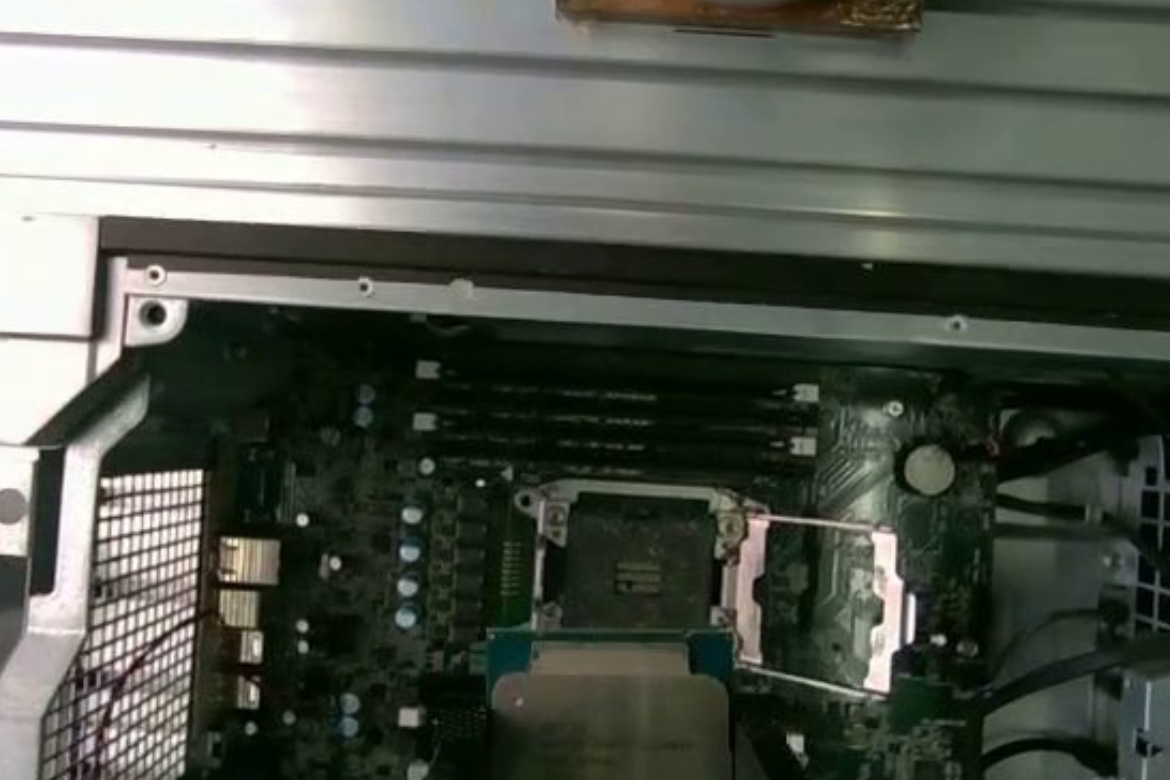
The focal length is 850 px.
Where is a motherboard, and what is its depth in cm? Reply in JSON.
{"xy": [442, 485], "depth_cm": 34.3}
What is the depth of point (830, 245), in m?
0.369
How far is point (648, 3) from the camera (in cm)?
36.3
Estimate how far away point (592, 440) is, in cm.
34.3
